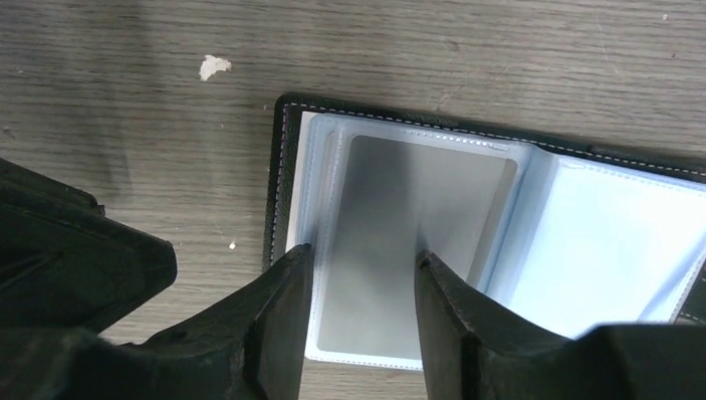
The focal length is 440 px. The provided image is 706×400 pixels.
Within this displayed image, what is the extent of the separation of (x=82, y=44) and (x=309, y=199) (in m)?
0.083

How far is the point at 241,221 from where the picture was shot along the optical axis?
15.7 cm

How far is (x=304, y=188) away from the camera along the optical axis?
14.2 cm

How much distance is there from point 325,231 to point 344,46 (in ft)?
0.194

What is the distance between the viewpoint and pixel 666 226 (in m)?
0.130

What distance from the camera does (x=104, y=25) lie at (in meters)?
0.132

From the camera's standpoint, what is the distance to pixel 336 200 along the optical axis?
14.2cm

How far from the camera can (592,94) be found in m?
0.136

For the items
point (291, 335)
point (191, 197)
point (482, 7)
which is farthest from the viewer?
point (191, 197)

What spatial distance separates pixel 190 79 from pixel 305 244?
6.4cm

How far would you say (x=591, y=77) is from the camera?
5.28 inches

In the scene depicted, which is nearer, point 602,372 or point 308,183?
point 602,372

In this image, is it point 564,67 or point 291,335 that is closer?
point 291,335

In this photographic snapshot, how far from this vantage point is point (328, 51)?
133 mm

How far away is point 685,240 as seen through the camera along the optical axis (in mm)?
132

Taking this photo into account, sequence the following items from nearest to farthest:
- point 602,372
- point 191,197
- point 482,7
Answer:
1. point 602,372
2. point 482,7
3. point 191,197

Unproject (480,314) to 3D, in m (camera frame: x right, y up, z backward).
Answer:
(0.026, -0.023, -0.087)

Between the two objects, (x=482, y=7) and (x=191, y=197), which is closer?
(x=482, y=7)

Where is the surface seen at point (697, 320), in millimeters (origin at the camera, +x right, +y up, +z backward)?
(136, -47, -163)

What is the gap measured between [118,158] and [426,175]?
0.338 feet

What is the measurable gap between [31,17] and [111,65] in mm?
25

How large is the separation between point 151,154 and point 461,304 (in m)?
0.113

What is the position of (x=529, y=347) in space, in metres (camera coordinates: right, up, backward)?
(0.028, -0.024, -0.068)
